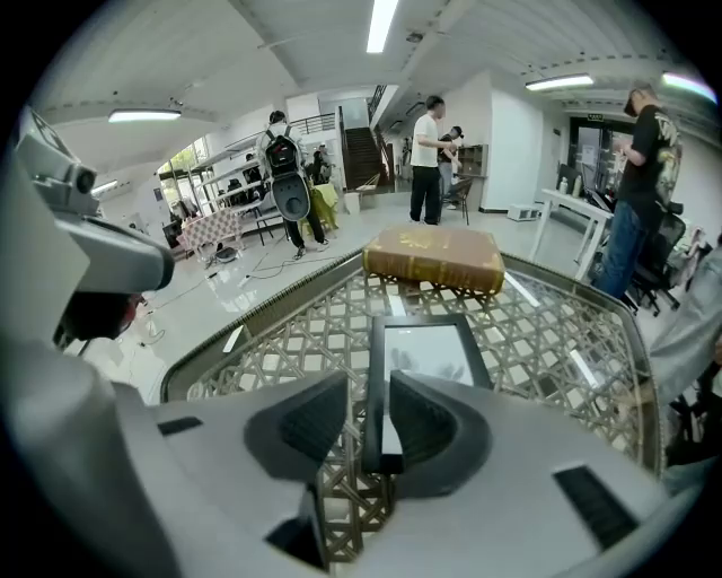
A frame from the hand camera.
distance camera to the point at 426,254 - 23.9 cm.
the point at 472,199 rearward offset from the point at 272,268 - 112.6 cm.
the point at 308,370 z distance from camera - 17.6 cm.
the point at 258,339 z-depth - 21.5 cm.
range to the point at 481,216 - 274.3 cm.
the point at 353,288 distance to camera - 28.6 cm.
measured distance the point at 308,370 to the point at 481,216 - 370.9 cm.
